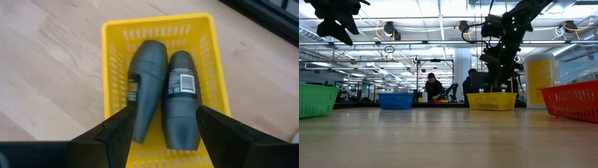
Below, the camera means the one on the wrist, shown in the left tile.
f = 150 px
Across and up/down, how far is the yellow bin at (x=154, y=19) from where the TCP is pointing?
Left: 7 mm, up: 64 mm

What's the camera's distance to the yellow bin at (x=154, y=19)?
151 mm

In the left-right direction, how far is the pale printed label at (x=187, y=83) from the fingers?
Right: 28 mm

gripper pushed 80 mm where it points... still short of the pale printed label at (x=187, y=83)? (Y/N)
N

